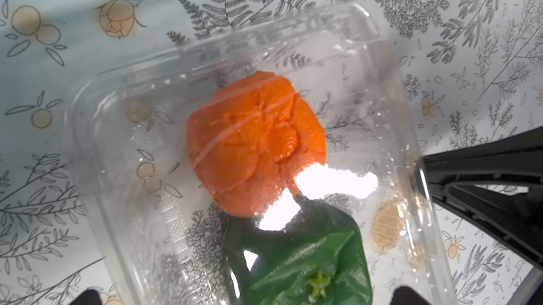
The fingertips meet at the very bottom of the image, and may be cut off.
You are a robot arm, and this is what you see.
1. fingertips—the green fruit distance (cm)?
4.9 cm
2. How far is the container at (157, 219) from me, looking through this camera (cm)?
15.5 cm
3. Identify whether the container at (157, 219) is left or right of the gripper in the image.
left
